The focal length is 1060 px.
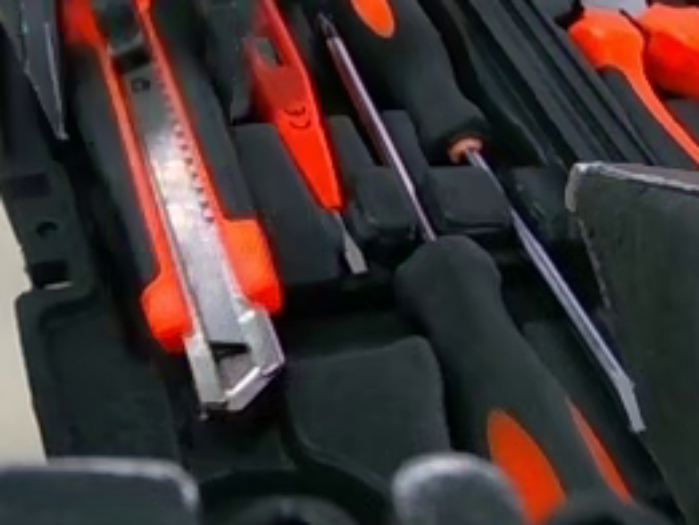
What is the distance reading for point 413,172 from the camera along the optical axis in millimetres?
266

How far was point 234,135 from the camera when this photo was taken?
0.258 metres

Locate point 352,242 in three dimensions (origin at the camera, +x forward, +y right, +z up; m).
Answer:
(0.247, 0.000, 0.005)

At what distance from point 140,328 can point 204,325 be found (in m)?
0.018

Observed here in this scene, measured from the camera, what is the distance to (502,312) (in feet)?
0.770

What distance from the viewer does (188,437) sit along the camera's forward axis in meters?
0.211

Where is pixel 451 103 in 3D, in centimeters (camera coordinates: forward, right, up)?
(27.7, 2.6, 4.2)

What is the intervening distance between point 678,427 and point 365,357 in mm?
136

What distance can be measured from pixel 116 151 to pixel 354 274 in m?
0.061

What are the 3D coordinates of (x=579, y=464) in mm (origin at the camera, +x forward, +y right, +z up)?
(210, 42, -37)

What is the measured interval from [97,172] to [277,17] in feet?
0.244

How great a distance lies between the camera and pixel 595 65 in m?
0.298

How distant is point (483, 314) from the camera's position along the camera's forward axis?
0.764 feet

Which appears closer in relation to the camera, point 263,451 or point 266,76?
point 263,451

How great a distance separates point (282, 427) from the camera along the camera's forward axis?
0.701 ft

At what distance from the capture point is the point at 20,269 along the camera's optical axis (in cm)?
25.0

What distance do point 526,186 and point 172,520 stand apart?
8.62 inches

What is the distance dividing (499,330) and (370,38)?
4.06 inches

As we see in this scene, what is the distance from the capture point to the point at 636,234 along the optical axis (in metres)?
0.096
